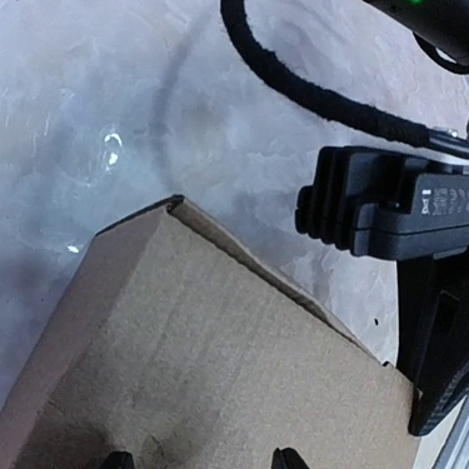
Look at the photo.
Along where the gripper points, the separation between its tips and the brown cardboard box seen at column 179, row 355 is 22 mm.
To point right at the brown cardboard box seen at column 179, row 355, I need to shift 5 mm left and 16 mm up.
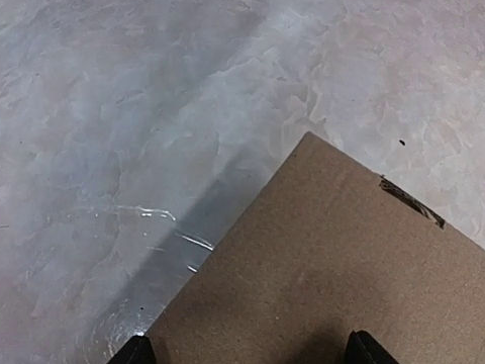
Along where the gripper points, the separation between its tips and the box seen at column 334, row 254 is 27 mm.
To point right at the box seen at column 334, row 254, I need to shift 28 mm right and 15 mm up.
